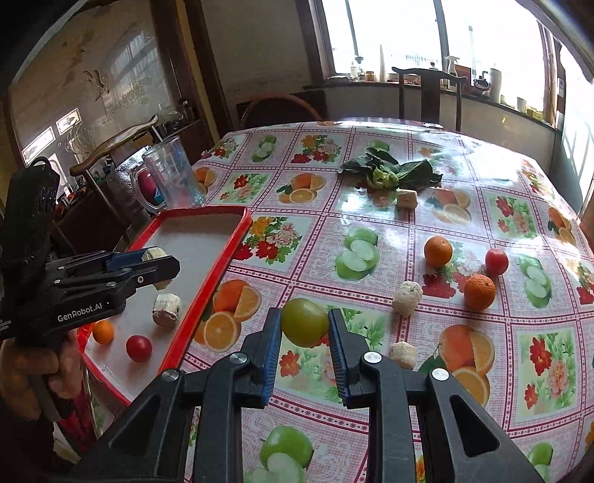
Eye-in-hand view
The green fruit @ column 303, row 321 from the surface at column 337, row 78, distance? I'd say 66.4 inches.
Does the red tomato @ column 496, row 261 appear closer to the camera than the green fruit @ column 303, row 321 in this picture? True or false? false
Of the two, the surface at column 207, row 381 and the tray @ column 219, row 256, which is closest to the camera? The surface at column 207, row 381 is the nearer one.
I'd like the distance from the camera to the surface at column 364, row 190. The surface at column 364, row 190 sits about 13.8 inches away.
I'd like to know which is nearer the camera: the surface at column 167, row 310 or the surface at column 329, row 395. That's the surface at column 329, row 395.
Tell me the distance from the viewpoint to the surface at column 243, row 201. Maybe 15.5 inches.
